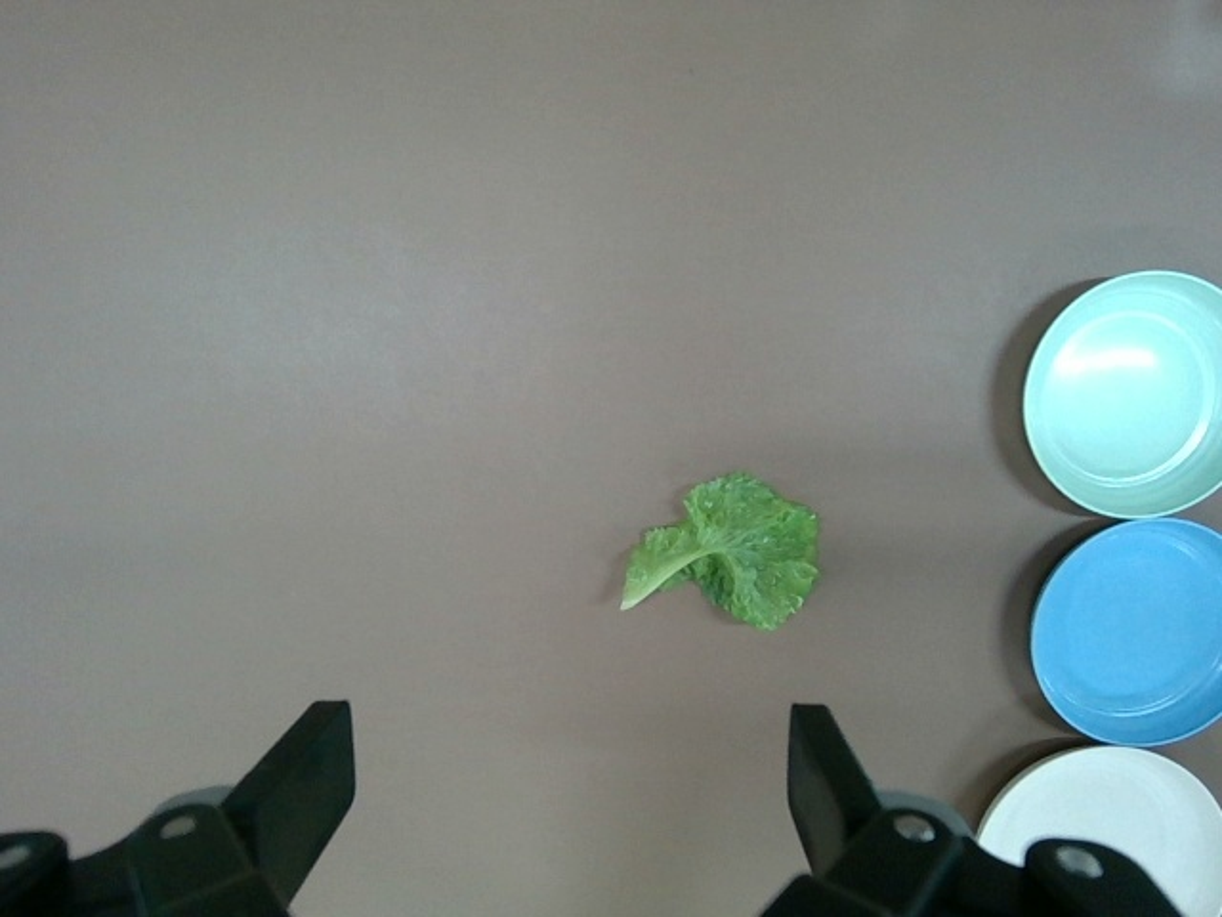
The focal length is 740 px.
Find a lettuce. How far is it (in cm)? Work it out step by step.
Position in the image: (730, 553)
Edges: (643, 536), (816, 561)
Size in the image = √((816 − 643)² + (561 − 536)²) = 175 px
Actual size ≈ 14.4 cm
Depth = focal length × actual size ÷ size in the image = 740 × 14.4 ÷ 175 = 60.9 cm
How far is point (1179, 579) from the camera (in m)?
0.622
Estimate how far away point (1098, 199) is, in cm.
59.4
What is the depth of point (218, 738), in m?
0.635
